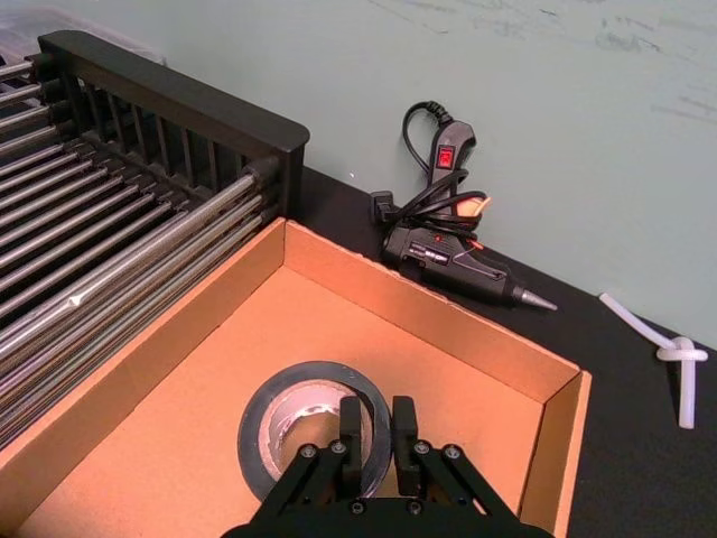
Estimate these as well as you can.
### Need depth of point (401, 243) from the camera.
The depth is 306mm.

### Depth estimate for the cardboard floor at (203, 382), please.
Maybe 237mm.

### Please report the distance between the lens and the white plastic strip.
Close to 287mm.

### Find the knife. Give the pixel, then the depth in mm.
I can't see the knife here.

